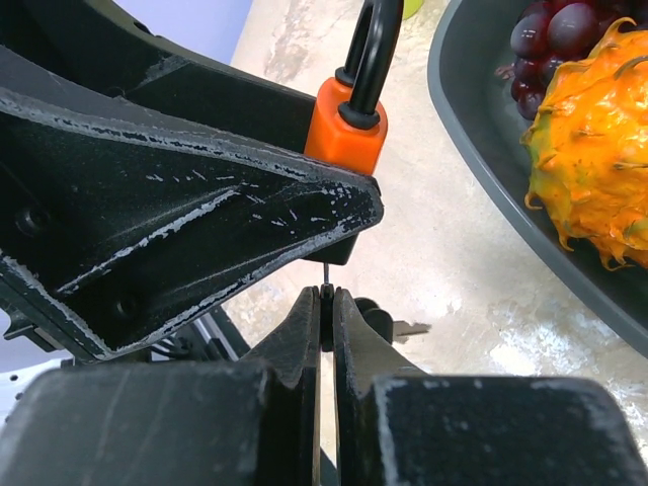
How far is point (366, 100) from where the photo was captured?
93 millimetres

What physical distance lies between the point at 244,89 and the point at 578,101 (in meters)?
0.121

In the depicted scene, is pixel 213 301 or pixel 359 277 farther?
pixel 359 277

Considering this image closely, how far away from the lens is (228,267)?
107 mm

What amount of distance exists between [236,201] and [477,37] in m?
0.223

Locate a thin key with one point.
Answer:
(326, 274)

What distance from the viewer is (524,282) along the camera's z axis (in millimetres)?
244

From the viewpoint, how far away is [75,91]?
0.081 metres

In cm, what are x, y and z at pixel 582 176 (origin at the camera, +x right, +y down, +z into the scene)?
(9.3, -2.7, 14.6)

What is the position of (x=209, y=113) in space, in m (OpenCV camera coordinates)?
(-0.042, -0.046, 0.134)

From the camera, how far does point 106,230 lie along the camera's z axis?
0.320 feet

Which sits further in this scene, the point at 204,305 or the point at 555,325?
the point at 555,325

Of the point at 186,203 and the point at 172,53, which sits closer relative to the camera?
the point at 186,203

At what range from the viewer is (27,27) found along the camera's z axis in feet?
0.380

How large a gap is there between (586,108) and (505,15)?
140mm

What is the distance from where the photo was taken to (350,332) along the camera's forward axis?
0.098 meters

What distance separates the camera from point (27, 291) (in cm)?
8.7

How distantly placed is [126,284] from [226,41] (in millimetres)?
570
